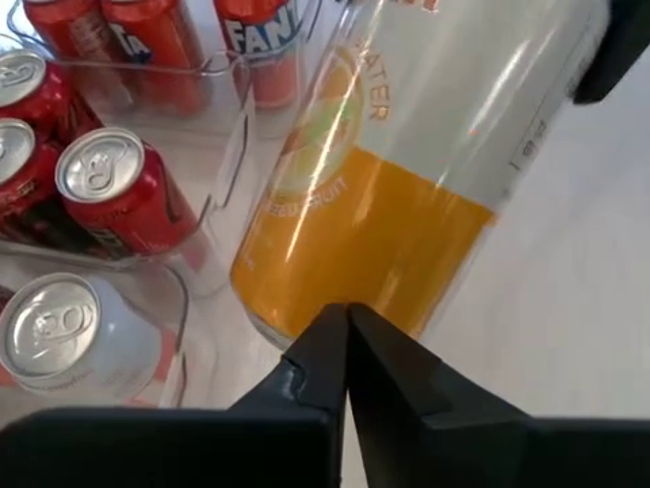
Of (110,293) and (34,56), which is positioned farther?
(34,56)

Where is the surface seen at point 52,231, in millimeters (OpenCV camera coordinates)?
(-186, -9, 283)

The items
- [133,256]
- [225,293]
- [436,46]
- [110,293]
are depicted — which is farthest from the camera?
[225,293]

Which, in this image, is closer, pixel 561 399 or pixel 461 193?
pixel 461 193

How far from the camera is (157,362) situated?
261 millimetres

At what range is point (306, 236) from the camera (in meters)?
0.111

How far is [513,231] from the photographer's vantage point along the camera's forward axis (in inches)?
14.15

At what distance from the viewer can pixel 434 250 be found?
0.112 m

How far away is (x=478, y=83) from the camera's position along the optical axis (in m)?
0.102

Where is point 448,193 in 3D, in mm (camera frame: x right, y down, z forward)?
(29, -12, 108)

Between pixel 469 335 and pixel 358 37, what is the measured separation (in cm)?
26.4

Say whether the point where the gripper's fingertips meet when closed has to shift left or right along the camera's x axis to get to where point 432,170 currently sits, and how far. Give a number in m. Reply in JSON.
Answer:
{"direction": "right", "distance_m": 0.024}

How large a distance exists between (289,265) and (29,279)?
348 mm

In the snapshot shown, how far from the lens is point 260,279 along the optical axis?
0.386ft

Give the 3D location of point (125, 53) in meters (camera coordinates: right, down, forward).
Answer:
(-0.179, -0.170, 0.379)

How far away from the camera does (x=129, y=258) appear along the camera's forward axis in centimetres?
28.3

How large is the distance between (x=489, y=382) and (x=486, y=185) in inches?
9.41

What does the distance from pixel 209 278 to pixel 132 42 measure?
20.5 centimetres

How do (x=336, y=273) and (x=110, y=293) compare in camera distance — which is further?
(x=110, y=293)

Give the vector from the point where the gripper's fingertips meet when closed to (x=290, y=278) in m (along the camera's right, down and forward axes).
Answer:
(-0.011, -0.011, 0.003)

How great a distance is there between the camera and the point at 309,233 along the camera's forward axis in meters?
0.111

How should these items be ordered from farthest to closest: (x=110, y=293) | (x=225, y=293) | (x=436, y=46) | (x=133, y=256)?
(x=225, y=293) → (x=133, y=256) → (x=110, y=293) → (x=436, y=46)

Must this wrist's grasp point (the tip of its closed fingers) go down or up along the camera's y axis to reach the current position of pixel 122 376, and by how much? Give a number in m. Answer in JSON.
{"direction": "down", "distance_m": 0.051}

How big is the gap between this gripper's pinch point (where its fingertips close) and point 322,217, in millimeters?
27

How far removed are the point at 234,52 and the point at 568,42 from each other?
0.314m

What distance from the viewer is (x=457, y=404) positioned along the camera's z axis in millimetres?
61

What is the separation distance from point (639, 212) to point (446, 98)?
339 millimetres
